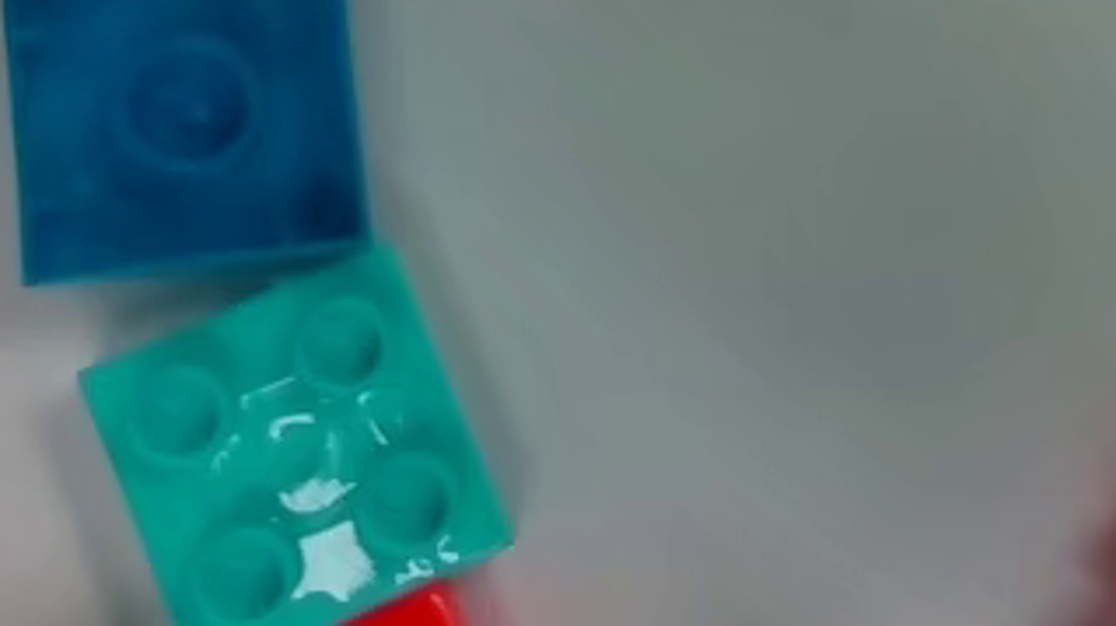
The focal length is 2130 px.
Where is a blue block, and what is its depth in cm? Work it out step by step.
Location: (187, 120)
Opposite edges: (15, 119), (352, 86)
Size in the image = sqrt((352 - 15)^2 + (119 - 86)^2) = 339 px
Actual size: about 3.1 cm
Depth = focal length * actual size / size in the image = 2130 * 3.1 / 339 = 19.5 cm
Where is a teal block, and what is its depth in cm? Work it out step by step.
Location: (295, 452)
Opposite edges: (138, 530), (454, 395)
Size in the image = sqrt((454 - 138)^2 + (530 - 395)^2) = 344 px
Actual size: about 3.1 cm
Depth = focal length * actual size / size in the image = 2130 * 3.1 / 344 = 19.2 cm
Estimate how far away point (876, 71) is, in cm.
21.7
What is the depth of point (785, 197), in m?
0.214
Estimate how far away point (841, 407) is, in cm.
21.2
